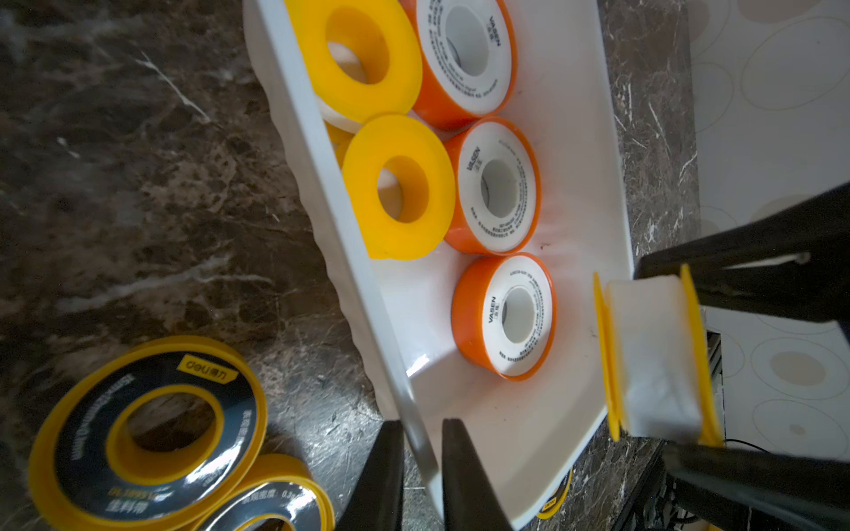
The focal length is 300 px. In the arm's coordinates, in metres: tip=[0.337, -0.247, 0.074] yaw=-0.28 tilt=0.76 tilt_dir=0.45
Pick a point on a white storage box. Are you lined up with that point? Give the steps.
White storage box: pixel (532, 421)
Going straight down, the gripper lands at: (421, 433)
Error right in the image ~ 0.083 m
Error up in the image ~ -0.026 m (measured parallel to the ground, though from here the point appears above the landing spot)
Image right, in the arm's axes = (cos(yaw), sin(yaw)) = (cos(-0.28), sin(-0.28)) = (0.961, -0.276)
Image up, in the arm's axes = (-sin(yaw), cos(yaw)) = (0.276, 0.961)
Move = error right * image right + error up * image up = 0.083 * (0.961, -0.276) + (-0.026) * (0.276, 0.961) = (0.073, -0.048) m
Target = tip + move = (0.337, -0.247) + (0.073, -0.048) = (0.410, -0.295) m
Distance to move = sqrt(0.073**2 + (-0.048)**2) = 0.087 m
Lined up (within 0.02 m)? 0.087 >= 0.02, so no
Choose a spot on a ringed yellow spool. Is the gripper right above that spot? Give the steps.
Ringed yellow spool: pixel (102, 485)
Going straight down, the gripper lands at: (421, 433)
Error right in the image ~ -0.081 m
Error up in the image ~ -0.010 m
Image right, in the arm's axes = (cos(yaw), sin(yaw)) = (cos(-0.28), sin(-0.28)) = (0.961, -0.276)
Image up, in the arm's axes = (-sin(yaw), cos(yaw)) = (0.276, 0.961)
Move = error right * image right + error up * image up = -0.081 * (0.961, -0.276) + (-0.010) * (0.276, 0.961) = (-0.081, 0.013) m
Target = tip + move = (0.337, -0.247) + (-0.081, 0.013) = (0.256, -0.234) m
Distance to move = sqrt((-0.081)**2 + 0.013**2) = 0.082 m
Lined up (within 0.02 m)? 0.082 >= 0.02, so no
